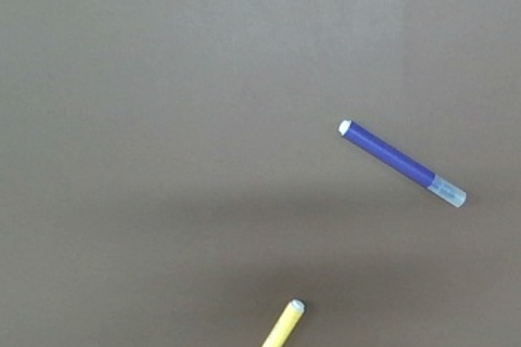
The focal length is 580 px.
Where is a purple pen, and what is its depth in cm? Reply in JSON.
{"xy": [352, 131], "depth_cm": 52.1}
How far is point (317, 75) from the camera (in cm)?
51.4
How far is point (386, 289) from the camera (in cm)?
54.8
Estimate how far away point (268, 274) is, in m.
0.542
